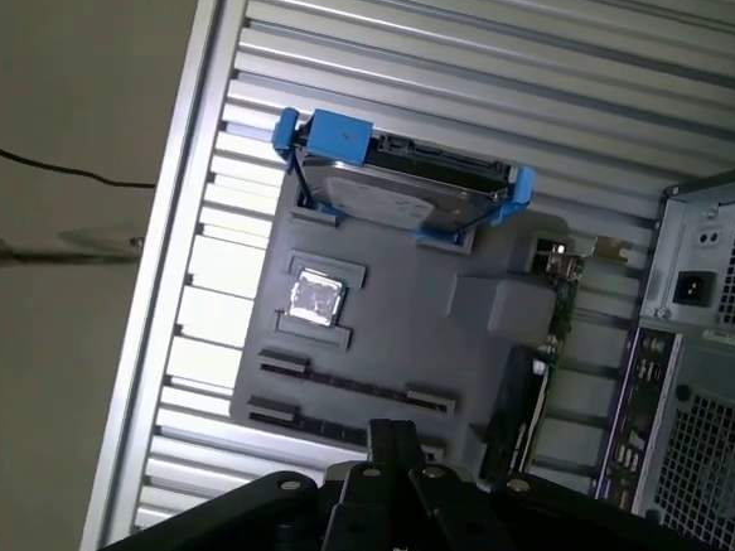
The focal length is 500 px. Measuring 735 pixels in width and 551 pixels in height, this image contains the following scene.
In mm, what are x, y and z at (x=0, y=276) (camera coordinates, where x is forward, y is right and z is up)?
(1111, -841, -3)

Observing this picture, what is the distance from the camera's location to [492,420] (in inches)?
13.73

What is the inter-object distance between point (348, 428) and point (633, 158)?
0.975 feet

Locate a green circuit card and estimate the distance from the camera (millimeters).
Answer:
(564, 313), 303 millimeters

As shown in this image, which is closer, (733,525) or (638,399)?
(733,525)

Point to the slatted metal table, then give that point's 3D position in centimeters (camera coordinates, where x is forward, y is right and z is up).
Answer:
(457, 51), at (37.7, 6.7, 16.9)

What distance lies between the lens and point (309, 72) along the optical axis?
375 mm

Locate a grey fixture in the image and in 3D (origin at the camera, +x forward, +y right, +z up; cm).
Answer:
(393, 341), at (37.0, 1.9, -4.9)

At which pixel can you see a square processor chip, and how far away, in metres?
(315,298), 0.357 metres

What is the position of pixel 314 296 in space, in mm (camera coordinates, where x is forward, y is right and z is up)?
(357, -38, -16)

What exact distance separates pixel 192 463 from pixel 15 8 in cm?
125.0

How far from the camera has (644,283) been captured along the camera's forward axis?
385 mm

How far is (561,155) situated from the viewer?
1.251 ft

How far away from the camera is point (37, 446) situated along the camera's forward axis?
111.9 cm

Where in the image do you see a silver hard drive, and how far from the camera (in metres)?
[393, 201], 0.273 metres

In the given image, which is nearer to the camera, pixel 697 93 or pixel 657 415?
pixel 657 415

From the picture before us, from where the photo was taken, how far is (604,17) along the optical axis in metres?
0.380

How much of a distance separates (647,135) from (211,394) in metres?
0.386

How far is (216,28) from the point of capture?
0.374 meters

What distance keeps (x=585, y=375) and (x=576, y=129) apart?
0.188 metres

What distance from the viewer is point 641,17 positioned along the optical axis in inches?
14.97

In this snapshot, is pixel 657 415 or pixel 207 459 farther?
pixel 207 459

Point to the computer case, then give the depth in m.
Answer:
(709, 354), 0.300 m
